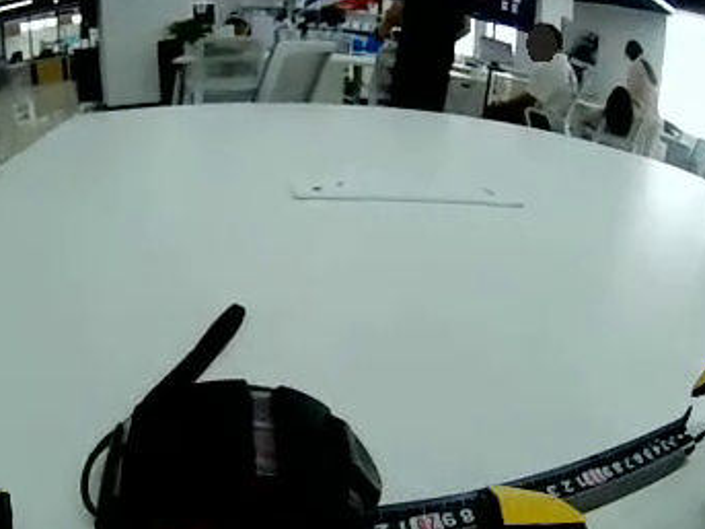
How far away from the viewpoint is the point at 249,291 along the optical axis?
30.1 centimetres

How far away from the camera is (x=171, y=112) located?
828mm

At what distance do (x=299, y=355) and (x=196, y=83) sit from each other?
3364 mm

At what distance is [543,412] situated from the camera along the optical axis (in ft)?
0.764

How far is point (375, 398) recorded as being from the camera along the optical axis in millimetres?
230

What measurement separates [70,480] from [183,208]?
0.305 metres

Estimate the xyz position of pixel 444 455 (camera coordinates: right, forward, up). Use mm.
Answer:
(50, 201, -94)

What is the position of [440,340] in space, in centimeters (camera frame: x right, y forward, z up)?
(5.9, 28.1, -4.9)

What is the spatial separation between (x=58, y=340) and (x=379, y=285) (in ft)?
0.756

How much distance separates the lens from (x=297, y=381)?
233 millimetres

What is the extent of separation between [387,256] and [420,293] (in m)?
0.055

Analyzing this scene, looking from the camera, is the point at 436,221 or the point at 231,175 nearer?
the point at 436,221

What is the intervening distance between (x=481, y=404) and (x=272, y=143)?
0.531 metres

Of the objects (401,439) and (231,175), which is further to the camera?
(231,175)

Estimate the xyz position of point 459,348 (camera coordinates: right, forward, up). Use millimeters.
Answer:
(71, 275, -53)

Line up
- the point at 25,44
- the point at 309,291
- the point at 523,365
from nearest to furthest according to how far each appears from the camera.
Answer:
the point at 523,365
the point at 309,291
the point at 25,44

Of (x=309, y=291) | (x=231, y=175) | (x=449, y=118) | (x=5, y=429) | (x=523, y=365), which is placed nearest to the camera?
(x=5, y=429)

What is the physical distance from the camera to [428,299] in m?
0.320

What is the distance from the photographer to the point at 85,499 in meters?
0.142

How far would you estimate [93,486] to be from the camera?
5.94 inches

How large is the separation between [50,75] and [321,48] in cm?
539.3

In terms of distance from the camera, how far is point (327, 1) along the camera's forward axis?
17.793 feet

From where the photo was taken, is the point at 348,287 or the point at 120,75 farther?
the point at 120,75
